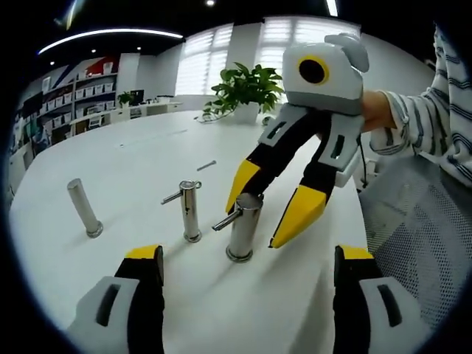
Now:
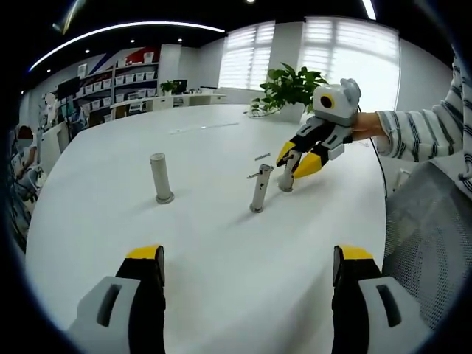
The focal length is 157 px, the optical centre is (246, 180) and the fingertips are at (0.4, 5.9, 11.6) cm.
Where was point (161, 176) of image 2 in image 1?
[82, 206]
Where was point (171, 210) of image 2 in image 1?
[101, 242]
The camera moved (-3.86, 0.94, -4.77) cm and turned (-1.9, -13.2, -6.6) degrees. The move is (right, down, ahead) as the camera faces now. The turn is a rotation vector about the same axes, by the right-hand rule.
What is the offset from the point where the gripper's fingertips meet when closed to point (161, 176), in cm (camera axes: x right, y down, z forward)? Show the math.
In image 1: (82, 206)
Lens distortion: too large to triangulate
Estimated depth ≈ 17.2 cm
Right of the camera ≈ -10.4 cm
Down from the camera ≈ -0.4 cm
Offset = (right, down, depth) − fingertips = (-10.4, -0.4, 17.2) − (0.4, 5.9, 11.6) = (-10.8, -6.3, 5.6) cm
Between the fingers? no
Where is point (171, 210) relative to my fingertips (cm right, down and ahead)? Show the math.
In image 1: (101, 242)
Lens distortion: too large to triangulate
Estimated depth ≈ 18.1 cm
Right of the camera ≈ -9.5 cm
Down from the camera ≈ 3.9 cm
Offset = (right, down, depth) − fingertips = (-9.5, 3.9, 18.1) − (0.4, 5.9, 11.6) = (-9.9, -2.0, 6.5) cm
Between the fingers? no
